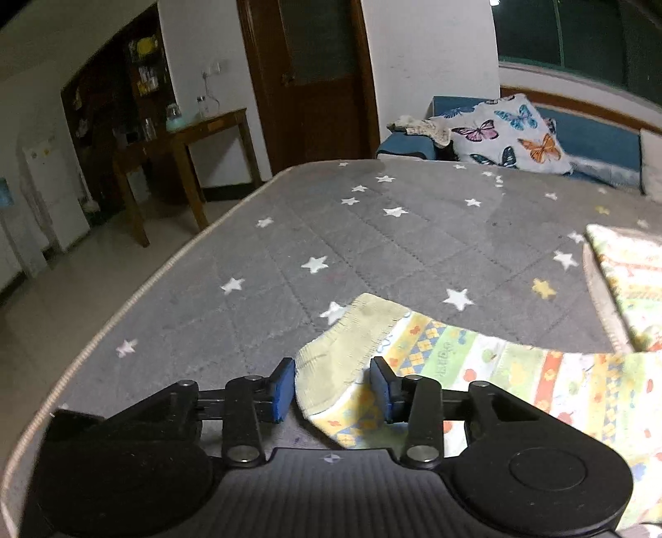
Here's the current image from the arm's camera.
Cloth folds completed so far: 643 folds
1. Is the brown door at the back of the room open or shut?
The brown door appears to be shut.
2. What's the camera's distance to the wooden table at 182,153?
I'd estimate 59.7 inches.
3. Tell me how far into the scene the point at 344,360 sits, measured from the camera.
I'd estimate 6.9 inches.
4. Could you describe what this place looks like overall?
It looks like a bedroom seen from the edge of a large bed, with colorful patterned cloth lying on its quilted cover. A decorated pillow rests at the far end, and a wooden table and a door stand against the white walls. Black gripper jaws with blue tips reach in from the bottom of the view.
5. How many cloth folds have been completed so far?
So far, 643 folds have been completed.
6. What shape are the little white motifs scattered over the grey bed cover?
Five-pointed stars
